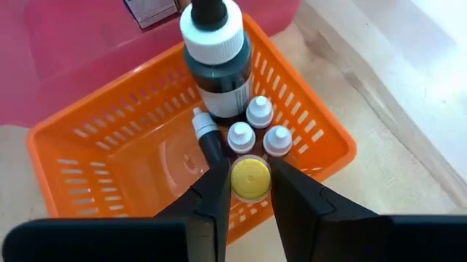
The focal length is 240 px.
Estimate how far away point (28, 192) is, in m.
0.185
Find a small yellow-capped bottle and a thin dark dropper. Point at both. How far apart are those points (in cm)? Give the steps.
Small yellow-capped bottle: pixel (250, 178), depth ≈ 9.3 cm
Thin dark dropper: pixel (208, 135), depth ≈ 16.6 cm
Gap across the image ≈ 2.8 cm
Depth gap = 16.6 - 9.3 = 7.3 cm
Total distance = sqrt(gap across the image^2 + depth gap^2) = sqrt(2.8^2 + 7.3^2) = 7.8 cm
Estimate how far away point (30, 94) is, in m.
0.212
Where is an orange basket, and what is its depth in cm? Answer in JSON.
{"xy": [306, 124], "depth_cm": 14.2}
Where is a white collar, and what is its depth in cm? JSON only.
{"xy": [216, 45], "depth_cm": 9.8}
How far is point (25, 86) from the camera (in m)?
0.215
